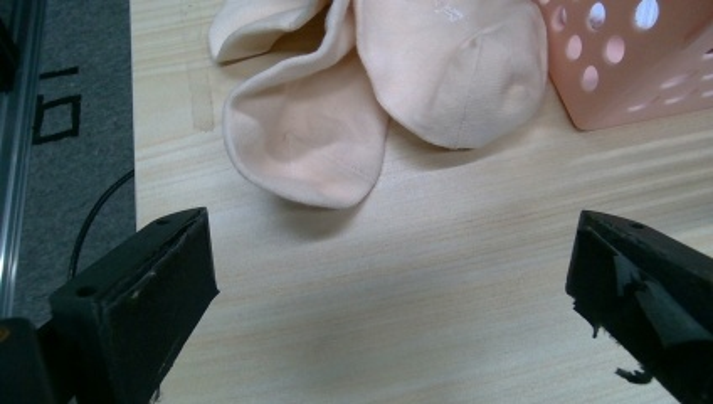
camera range to the peach socks at (379,93): 15cm
farther target (point (327,130), point (347,302)): point (327,130)
point (707,175) / the peach socks at (379,93) distance: 14cm
point (357,226) range from camera: 15cm
camera depth of point (707,175): 15cm
